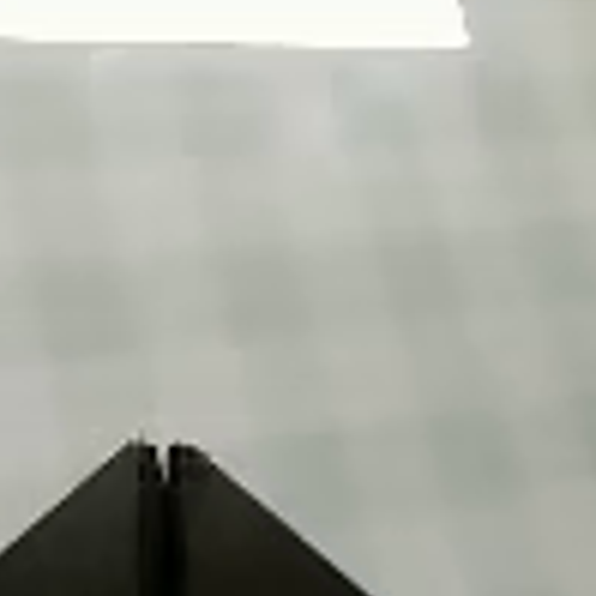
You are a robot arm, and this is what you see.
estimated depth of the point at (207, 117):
570 millimeters
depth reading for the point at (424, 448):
557 millimeters
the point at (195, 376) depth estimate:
524 millimeters
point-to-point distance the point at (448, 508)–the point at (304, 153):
152 millimeters
